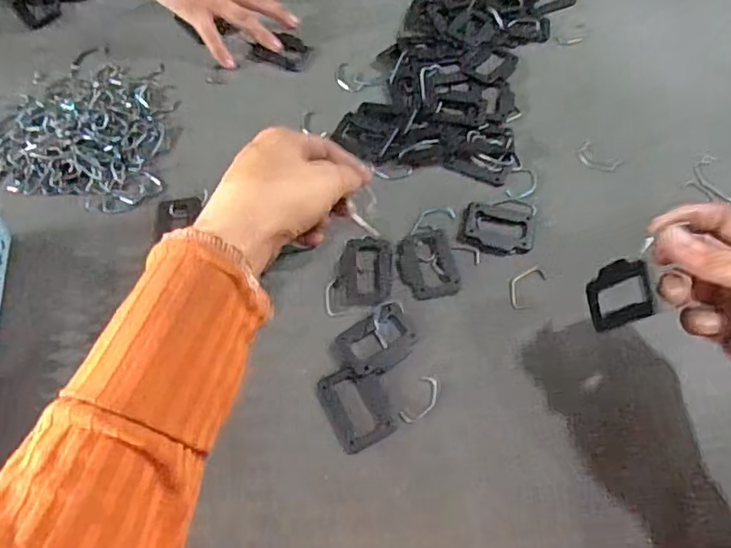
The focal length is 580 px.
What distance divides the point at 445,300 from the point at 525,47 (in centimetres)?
28.2

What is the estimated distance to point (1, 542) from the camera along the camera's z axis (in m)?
0.200

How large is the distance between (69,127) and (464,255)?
347 millimetres

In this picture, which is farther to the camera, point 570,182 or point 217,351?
point 570,182

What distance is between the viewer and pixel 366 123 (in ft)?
1.612

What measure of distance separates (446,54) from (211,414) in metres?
0.410

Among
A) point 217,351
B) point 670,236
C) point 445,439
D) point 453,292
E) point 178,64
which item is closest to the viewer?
point 217,351

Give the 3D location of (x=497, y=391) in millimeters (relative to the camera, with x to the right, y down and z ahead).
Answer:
(84, 75, 369)

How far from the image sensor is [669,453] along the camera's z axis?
35.2 cm

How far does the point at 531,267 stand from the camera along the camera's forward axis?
16.45 inches

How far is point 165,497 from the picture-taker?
9.14 inches

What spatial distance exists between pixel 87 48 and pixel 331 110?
0.832ft

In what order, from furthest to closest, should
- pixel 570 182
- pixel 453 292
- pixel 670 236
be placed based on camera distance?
pixel 570 182 → pixel 453 292 → pixel 670 236

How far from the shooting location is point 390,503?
1.112ft

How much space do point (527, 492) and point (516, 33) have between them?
1.361ft

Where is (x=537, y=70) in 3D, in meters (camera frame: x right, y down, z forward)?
(0.154, -0.183, 0.523)

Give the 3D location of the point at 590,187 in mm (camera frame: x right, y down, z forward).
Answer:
(177, -68, 456)

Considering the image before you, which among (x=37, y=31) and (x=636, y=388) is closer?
(x=636, y=388)

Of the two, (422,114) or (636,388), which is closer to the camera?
(636,388)

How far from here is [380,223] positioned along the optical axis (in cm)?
43.5

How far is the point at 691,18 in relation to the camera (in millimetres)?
559

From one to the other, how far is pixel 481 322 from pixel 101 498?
0.846 ft

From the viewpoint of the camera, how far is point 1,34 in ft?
1.864
